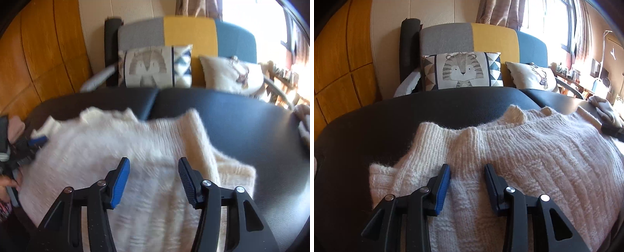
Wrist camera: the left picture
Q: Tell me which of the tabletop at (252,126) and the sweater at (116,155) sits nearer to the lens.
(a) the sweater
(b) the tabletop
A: a
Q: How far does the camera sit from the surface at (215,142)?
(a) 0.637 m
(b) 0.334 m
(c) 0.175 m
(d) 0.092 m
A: c
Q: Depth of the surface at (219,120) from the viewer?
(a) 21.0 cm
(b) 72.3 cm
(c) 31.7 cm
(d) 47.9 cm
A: a
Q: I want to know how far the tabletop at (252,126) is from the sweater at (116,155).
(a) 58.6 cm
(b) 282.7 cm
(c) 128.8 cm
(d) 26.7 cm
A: d
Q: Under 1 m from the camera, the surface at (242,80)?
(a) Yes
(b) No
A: a
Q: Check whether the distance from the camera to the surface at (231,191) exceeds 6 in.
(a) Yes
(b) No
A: b
